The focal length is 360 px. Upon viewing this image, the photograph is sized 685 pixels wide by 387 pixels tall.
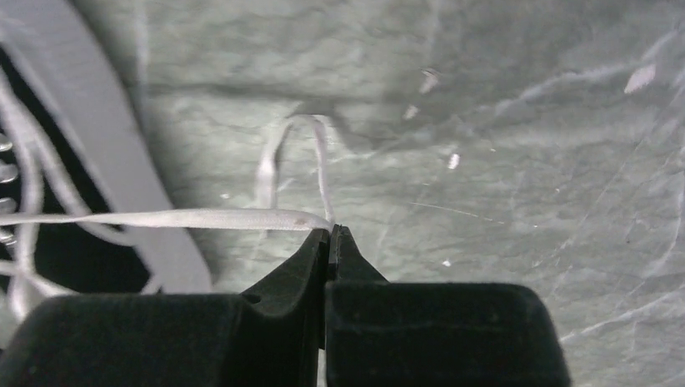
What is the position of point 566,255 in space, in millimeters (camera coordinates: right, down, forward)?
(118, 33, 187)

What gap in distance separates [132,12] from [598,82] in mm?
196

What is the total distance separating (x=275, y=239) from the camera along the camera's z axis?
0.225 metres

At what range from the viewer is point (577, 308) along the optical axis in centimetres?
20.7

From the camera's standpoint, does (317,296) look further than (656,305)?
No

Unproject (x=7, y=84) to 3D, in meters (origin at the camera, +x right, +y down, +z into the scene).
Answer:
(-0.134, -0.044, 0.144)

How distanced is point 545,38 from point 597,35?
0.017m

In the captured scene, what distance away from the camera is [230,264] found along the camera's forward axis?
248 millimetres

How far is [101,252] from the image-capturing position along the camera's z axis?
17.9cm

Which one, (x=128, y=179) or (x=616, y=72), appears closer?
(x=616, y=72)

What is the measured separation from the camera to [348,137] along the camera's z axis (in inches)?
6.81

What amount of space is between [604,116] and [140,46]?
20.5 cm

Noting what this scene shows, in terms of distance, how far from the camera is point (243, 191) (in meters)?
0.207

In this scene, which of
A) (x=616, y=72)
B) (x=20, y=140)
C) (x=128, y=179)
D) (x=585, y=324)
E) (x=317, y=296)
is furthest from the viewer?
(x=585, y=324)

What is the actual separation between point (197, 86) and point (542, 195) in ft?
0.567

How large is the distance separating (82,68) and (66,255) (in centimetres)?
8.7

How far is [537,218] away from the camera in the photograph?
178mm

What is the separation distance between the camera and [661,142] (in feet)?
0.474

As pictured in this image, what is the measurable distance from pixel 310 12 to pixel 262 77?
0.037 metres

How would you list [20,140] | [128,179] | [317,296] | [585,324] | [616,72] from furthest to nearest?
[585,324]
[128,179]
[20,140]
[616,72]
[317,296]

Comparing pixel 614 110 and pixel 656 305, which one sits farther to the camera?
pixel 656 305

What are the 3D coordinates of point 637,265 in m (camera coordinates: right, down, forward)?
(0.152, 0.037, 0.182)

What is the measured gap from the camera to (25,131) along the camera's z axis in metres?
0.152
